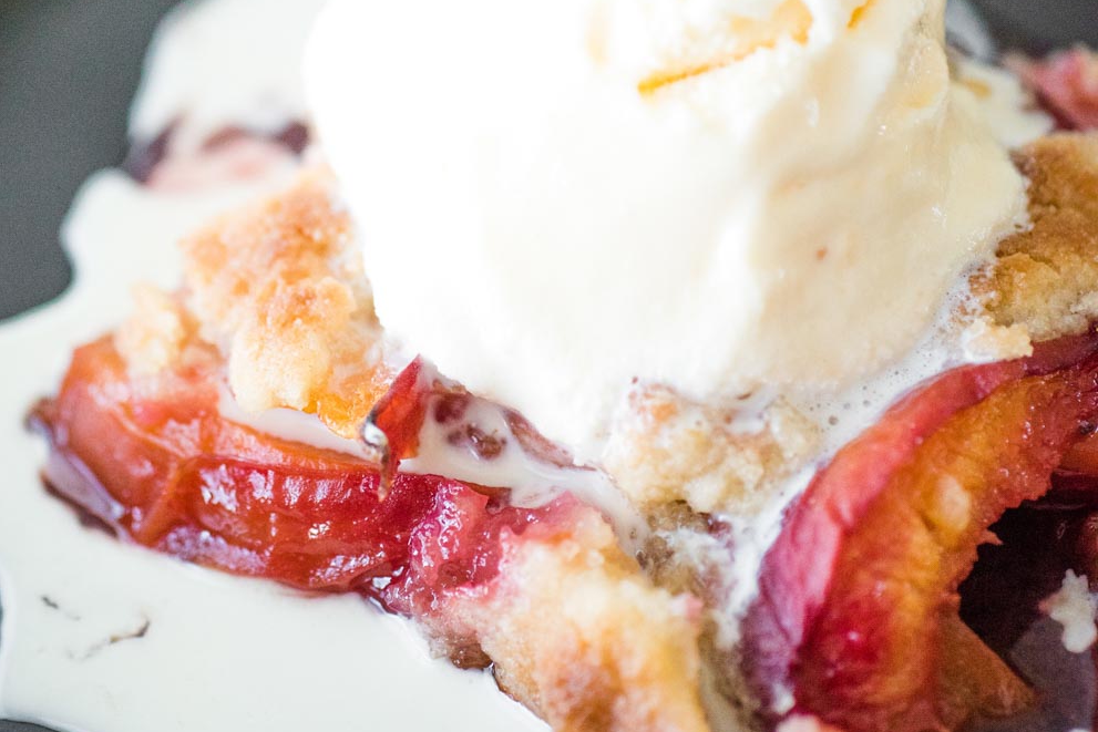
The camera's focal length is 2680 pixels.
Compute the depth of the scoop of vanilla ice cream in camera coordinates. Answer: 22.0cm.
